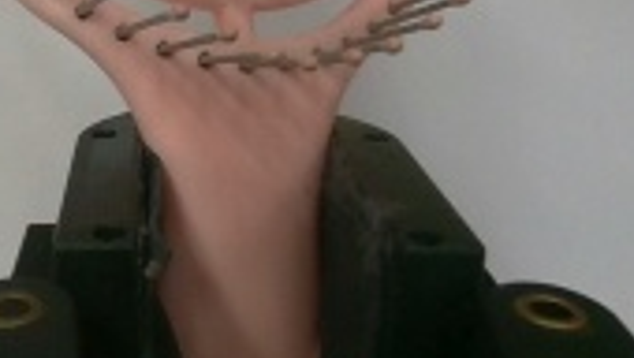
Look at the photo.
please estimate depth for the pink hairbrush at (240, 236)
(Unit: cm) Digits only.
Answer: 8.8
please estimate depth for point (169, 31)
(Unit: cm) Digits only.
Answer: 7.9
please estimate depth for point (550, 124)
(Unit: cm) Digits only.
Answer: 23.7
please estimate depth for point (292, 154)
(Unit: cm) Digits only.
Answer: 8.9
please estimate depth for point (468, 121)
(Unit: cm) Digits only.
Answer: 23.1
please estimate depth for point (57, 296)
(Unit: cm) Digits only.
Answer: 7.0
